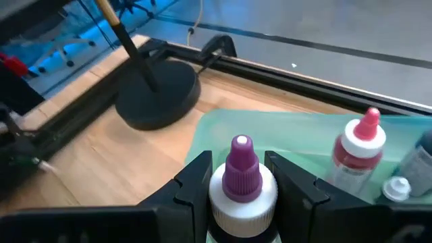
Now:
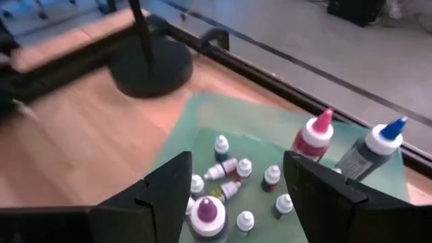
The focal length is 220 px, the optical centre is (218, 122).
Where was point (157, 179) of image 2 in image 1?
on the gripper
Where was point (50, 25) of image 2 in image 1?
[76, 71]
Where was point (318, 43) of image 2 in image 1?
[337, 20]
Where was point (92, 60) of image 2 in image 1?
[100, 100]
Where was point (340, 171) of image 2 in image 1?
[404, 180]
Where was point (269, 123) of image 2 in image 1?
[297, 131]
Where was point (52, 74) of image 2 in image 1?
[66, 124]
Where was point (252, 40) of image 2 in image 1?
[264, 36]
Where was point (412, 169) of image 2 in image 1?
out of view
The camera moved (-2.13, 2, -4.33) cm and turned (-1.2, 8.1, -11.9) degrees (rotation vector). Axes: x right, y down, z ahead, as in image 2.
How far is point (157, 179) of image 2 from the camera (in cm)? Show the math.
In image 1: it moves with the camera, so can't triangulate
Depth ≈ 7.4 cm
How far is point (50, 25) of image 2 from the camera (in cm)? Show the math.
In image 1: (76, 71)
Lens distortion: small
With the camera's turn undone = (76, 71) rotated by (1.2, -8.1, 11.9) degrees = (43, 25)
Parallax in x = 43 − 50 = -7 px, too small to triangulate
Depth ≈ 205.8 cm
